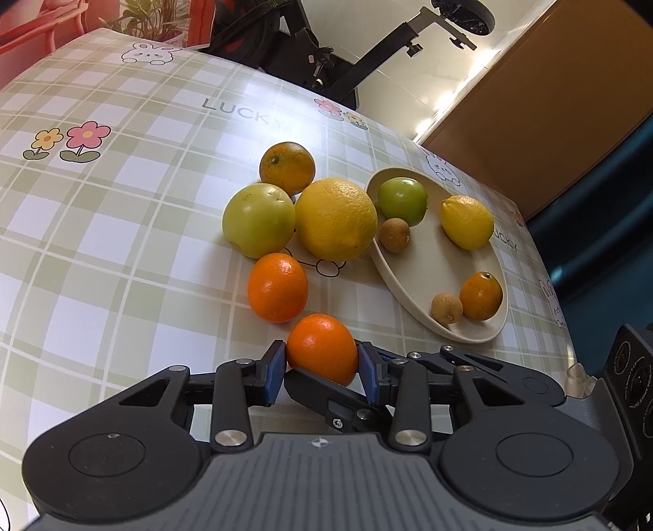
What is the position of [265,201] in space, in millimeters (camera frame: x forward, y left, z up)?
(164, 32, 40)

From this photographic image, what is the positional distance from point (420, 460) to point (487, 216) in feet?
0.940

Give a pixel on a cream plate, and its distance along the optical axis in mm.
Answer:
(419, 278), 251 mm

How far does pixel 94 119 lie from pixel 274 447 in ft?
0.889

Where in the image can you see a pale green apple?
(259, 219)

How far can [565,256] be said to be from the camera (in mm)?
514

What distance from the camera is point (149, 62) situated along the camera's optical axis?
0.244 metres

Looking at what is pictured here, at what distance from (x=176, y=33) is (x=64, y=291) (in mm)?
979

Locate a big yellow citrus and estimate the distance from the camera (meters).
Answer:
(335, 219), 0.180 meters

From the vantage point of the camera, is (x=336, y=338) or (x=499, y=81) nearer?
(x=336, y=338)

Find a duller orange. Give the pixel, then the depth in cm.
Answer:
(287, 167), 20.1 cm

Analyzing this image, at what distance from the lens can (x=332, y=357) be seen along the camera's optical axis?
12.9 centimetres

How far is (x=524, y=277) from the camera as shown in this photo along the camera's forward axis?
1.276ft

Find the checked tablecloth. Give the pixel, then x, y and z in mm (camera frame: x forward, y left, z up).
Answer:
(123,228), at (154, 120, 28)

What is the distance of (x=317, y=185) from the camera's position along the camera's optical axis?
194 millimetres

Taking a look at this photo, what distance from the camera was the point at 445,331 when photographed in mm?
215

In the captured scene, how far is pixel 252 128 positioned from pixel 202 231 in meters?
0.132

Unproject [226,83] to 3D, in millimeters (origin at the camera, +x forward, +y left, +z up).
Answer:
(281, 108, 212)

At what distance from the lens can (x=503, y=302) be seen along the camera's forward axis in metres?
0.277

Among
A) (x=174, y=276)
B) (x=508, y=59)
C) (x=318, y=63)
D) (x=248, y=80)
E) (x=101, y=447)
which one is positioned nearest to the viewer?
(x=101, y=447)

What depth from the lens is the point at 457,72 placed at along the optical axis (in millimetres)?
861

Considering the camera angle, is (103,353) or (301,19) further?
(301,19)
